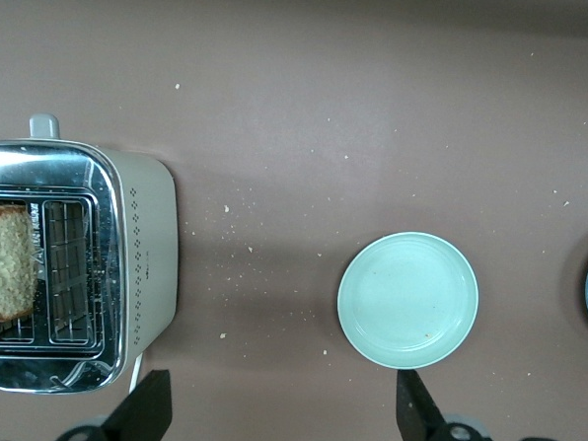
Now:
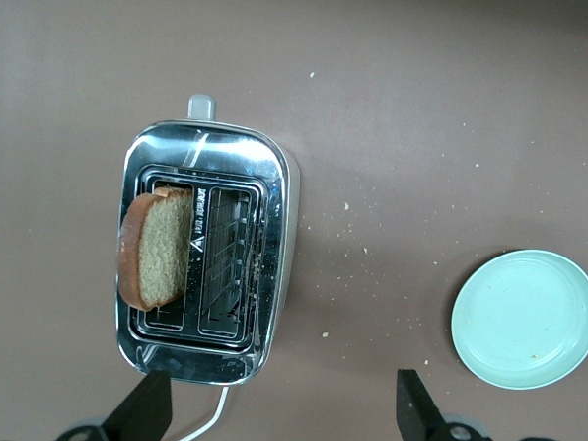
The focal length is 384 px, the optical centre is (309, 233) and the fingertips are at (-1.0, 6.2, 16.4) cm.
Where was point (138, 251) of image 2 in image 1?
out of view
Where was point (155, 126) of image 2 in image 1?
out of view
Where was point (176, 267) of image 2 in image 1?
[25, 282]
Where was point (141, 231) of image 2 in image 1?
out of view
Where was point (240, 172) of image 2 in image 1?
[68, 184]
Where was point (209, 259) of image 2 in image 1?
[58, 271]
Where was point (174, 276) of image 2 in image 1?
[23, 291]
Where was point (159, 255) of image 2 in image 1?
out of view
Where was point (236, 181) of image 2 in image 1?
[69, 192]
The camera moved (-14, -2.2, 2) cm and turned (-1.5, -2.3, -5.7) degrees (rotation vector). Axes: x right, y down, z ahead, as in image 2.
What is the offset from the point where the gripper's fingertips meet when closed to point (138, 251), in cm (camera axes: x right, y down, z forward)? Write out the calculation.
Match in image 1: out of view, so can't triangulate
Depth: about 29.9 cm
Right of the camera = (x - centre x) * depth / focal length = (138 - 309) * 29.9 / 384 = -13.3 cm
Down from the camera = (y - centre y) * depth / focal length = (251 - 233) * 29.9 / 384 = 1.4 cm
From the fingertips = (right, down, depth) - fingertips = (-13.3, 1.4, 29.9) - (-1.0, 6.2, 16.4) = (-12.3, -4.8, 13.5) cm
If I closed now, would that point be between the fingertips? no
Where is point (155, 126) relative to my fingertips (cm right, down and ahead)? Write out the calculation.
Match in image 1: out of view, so can't triangulate
Depth: about 33.2 cm
Right of the camera = (x - centre x) * depth / focal length = (155 - 309) * 33.2 / 384 = -13.3 cm
Down from the camera = (y - centre y) * depth / focal length = (126 - 233) * 33.2 / 384 = -9.3 cm
From the fingertips = (right, down, depth) - fingertips = (-13.3, -9.3, 33.2) - (-1.0, 6.2, 16.4) = (-12.3, -15.5, 16.8) cm
If I closed now, would that point be between the fingertips? no
